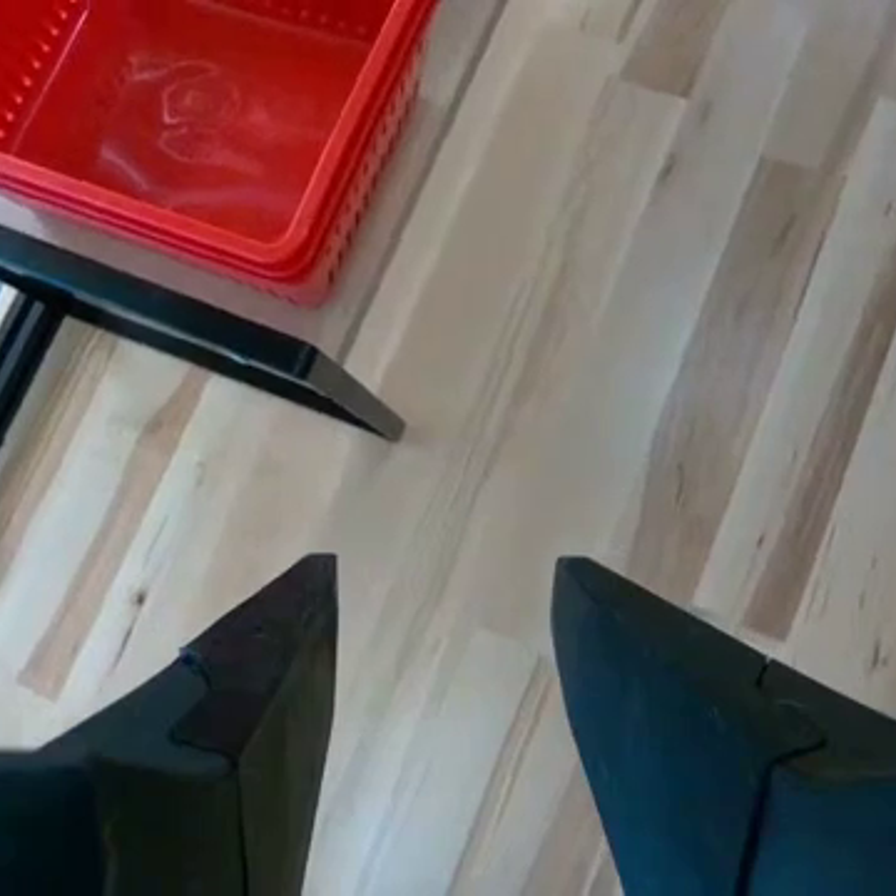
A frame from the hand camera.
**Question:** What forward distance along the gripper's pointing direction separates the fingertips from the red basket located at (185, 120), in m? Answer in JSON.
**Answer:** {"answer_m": 0.216}

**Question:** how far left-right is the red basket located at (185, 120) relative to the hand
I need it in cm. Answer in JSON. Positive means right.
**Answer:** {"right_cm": -8.3}

